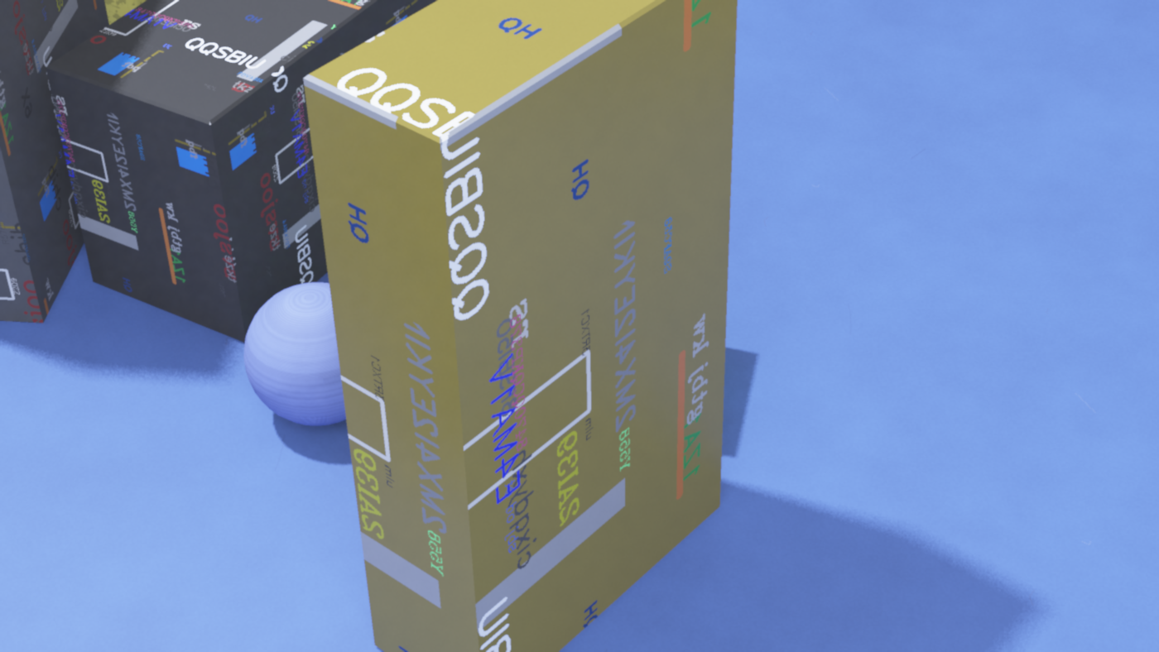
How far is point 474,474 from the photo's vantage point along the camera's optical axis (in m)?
0.42

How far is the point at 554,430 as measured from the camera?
0.44m

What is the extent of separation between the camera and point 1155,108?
26.49 inches

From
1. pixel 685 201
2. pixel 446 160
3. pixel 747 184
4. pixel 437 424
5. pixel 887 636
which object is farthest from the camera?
pixel 747 184

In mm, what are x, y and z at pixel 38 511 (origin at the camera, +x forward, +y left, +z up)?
(530, 145, -50)

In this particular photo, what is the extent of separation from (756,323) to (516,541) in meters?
0.16

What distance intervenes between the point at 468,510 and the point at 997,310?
224 mm

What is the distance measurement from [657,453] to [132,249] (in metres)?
0.19

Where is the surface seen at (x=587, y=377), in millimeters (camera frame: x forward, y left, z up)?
(444, -2, -12)

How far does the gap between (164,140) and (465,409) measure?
180 millimetres

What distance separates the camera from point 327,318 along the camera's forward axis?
1.745 ft

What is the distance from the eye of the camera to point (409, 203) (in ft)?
1.26

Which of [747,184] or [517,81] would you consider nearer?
[517,81]

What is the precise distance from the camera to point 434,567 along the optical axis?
450 mm

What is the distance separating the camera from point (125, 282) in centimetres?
59.8

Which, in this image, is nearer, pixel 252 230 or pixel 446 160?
pixel 446 160

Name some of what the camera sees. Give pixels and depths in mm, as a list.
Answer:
- ball (296,356): 529 mm

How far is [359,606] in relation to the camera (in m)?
0.50
